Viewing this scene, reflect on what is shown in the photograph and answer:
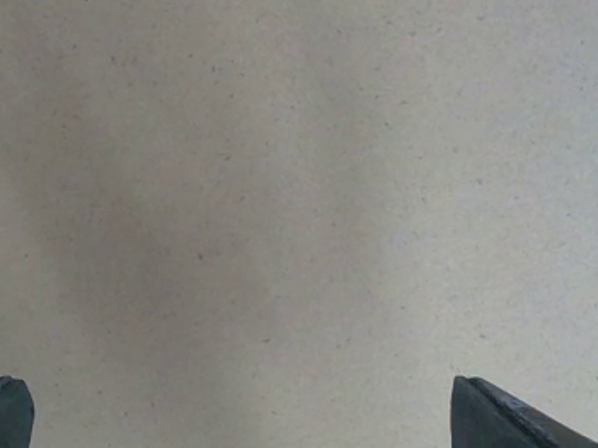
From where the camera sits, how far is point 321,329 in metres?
0.22

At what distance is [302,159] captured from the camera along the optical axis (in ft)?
0.68

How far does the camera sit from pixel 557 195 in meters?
0.22

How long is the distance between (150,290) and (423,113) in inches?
3.57

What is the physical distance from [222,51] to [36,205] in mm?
66

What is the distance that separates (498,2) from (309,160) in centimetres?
6.4

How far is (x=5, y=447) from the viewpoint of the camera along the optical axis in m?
0.12

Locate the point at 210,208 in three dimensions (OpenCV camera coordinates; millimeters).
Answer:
(-25, -4, 207)

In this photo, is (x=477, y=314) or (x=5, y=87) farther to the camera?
(x=477, y=314)

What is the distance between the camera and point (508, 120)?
21.0cm

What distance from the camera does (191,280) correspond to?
0.21 metres

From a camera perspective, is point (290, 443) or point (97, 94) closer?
point (97, 94)

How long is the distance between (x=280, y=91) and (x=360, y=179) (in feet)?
0.11

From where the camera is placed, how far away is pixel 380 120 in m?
0.21

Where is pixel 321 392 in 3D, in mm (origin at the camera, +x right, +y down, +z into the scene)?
(6, 51, 222)

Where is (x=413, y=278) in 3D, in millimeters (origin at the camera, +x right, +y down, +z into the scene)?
(33, 16, 217)

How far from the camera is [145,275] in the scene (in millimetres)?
208

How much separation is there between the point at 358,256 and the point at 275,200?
0.096ft

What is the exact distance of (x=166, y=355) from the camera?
0.703 feet

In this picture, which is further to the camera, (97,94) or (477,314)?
(477,314)

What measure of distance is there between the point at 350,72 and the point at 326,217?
0.04m
